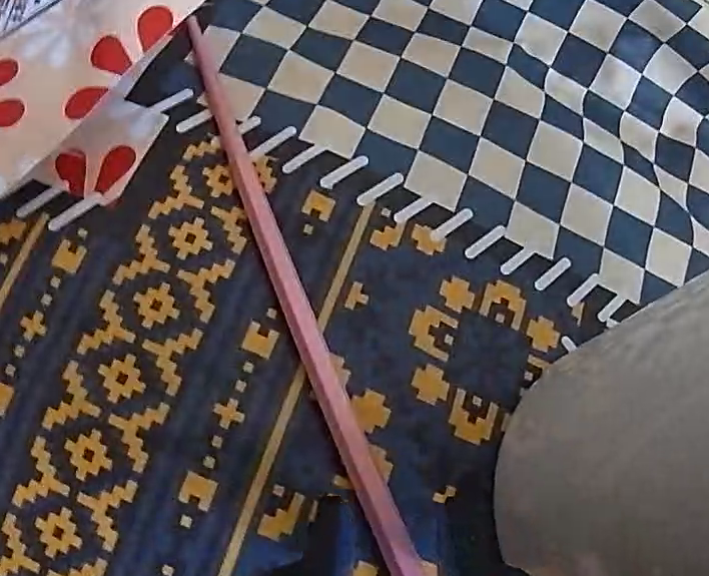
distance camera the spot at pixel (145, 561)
It's 11.0 centimeters away.
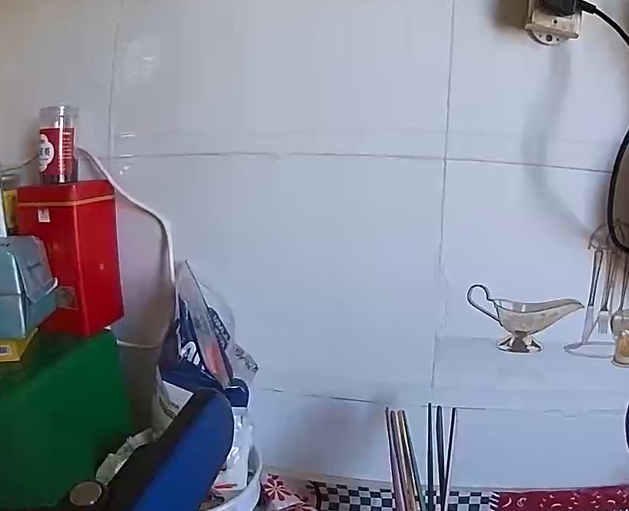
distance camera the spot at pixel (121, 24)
It's 55.0 centimeters away.
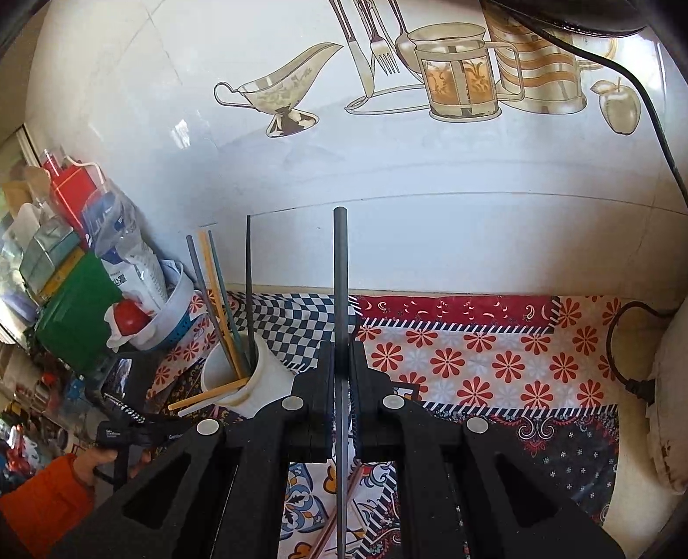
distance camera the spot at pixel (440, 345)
It's 29.8 centimeters away.
